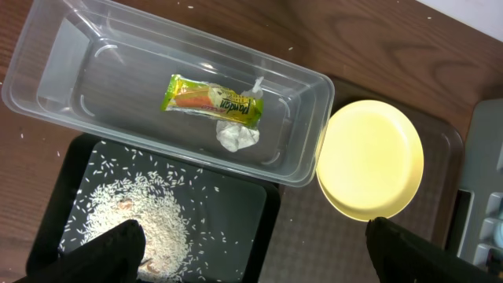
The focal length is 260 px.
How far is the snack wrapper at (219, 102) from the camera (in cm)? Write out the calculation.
Physical size ≈ 13.3 cm
Edge pixels: (167, 91), (261, 111)
Size in the image = √((261 − 167)² + (111 − 91)²) = 96 px
Distance = focal length × physical size ÷ size in the image = 260 × 13.3 ÷ 96 = 36.0 cm
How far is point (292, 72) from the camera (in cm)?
31.6
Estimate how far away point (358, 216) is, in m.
0.395
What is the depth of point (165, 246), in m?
0.352
